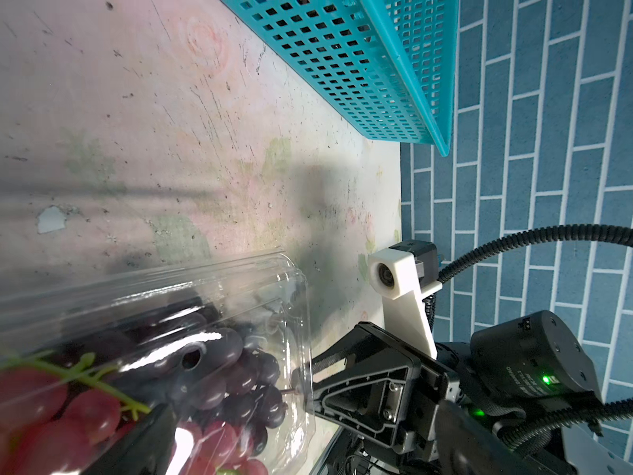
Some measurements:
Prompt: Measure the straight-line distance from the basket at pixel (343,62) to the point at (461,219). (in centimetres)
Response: 45.4 cm

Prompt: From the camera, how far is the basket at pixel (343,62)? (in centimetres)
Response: 22.2 cm

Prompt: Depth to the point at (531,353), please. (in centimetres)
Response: 20.0 cm

